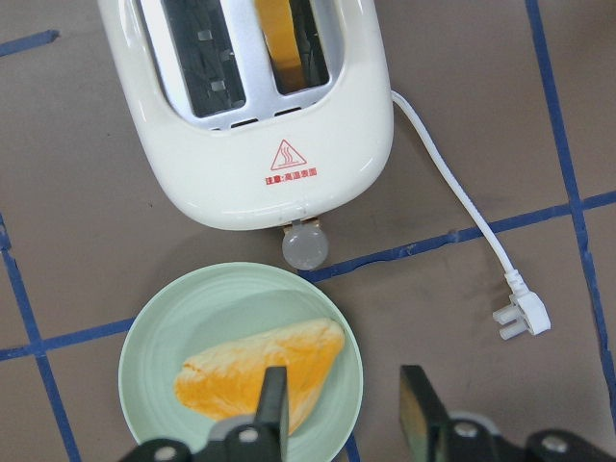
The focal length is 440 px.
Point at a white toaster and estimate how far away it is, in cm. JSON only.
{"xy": [278, 163], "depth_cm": 21.5}
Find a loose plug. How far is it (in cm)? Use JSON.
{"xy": [520, 318], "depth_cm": 37.3}
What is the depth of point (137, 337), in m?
0.36
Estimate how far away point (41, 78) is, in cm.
36.2
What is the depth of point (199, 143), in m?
0.21
